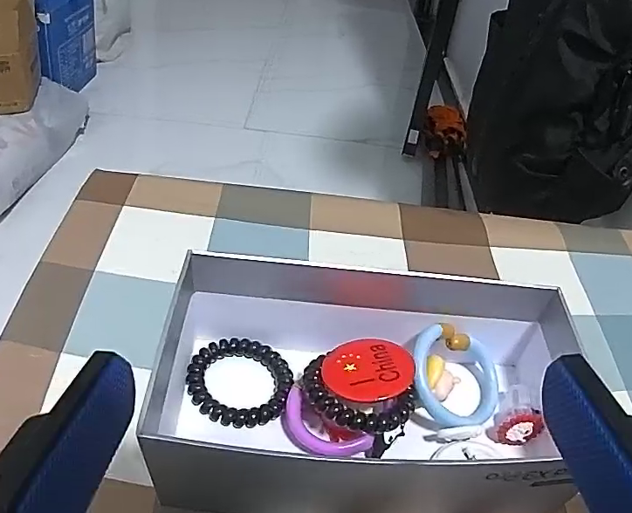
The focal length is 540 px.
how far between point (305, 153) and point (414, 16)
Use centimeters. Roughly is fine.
127

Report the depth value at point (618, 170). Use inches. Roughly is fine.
19

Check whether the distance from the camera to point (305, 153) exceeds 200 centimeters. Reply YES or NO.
NO

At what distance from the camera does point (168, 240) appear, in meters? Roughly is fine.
0.33

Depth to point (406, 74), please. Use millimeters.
1618

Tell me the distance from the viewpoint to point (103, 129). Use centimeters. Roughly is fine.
118

